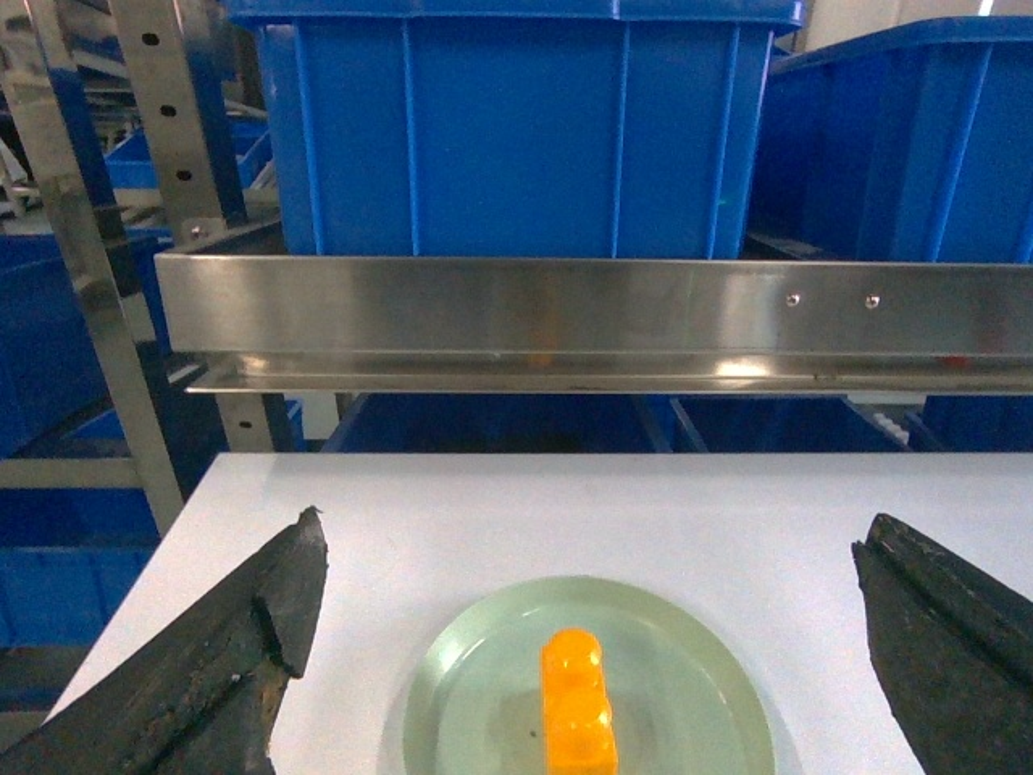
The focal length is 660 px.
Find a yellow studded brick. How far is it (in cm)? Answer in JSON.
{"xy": [580, 703], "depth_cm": 29.5}
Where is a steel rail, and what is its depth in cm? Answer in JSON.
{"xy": [598, 323], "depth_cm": 44.7}
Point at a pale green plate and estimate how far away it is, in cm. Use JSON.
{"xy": [470, 680], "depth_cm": 35.6}
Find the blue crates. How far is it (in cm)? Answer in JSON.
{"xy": [509, 136], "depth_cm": 40.7}
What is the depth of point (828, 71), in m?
0.534
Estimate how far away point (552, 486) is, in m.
0.511
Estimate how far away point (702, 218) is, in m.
0.427
